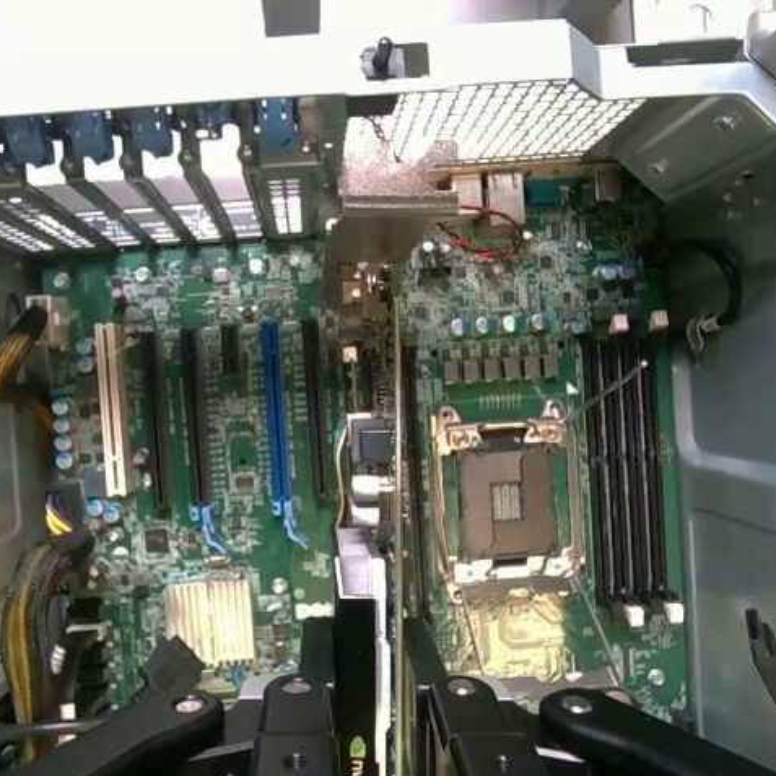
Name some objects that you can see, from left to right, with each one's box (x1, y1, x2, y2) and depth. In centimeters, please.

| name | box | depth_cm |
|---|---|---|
| black yellow cable bundle | [2, 527, 94, 763] | 25.2 |
| green motherboard | [44, 179, 687, 717] | 33.1 |
| black yellow cable bundle | [46, 491, 81, 535] | 29.4 |
| black RAM slot | [142, 332, 174, 512] | 32.5 |
| black RAM slot | [181, 329, 210, 506] | 32.6 |
| black RAM slot | [301, 319, 332, 498] | 32.7 |
| black RAM slot | [402, 347, 431, 617] | 33.0 |
| black RAM slot | [582, 342, 615, 600] | 32.9 |
| black RAM slot | [621, 342, 652, 602] | 32.9 |
| black RAM slot | [641, 343, 669, 594] | 32.9 |

